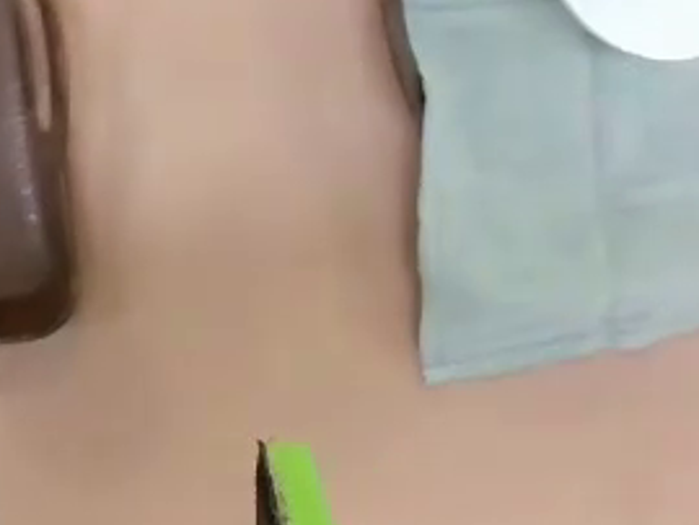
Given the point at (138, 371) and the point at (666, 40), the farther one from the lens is the point at (138, 371).
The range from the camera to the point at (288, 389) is 48.8 centimetres.
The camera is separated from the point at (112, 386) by 48.4 centimetres.
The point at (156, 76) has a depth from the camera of 45.5 centimetres.
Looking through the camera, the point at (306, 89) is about 46.1 centimetres away.
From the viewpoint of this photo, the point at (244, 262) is 47.5 centimetres away.
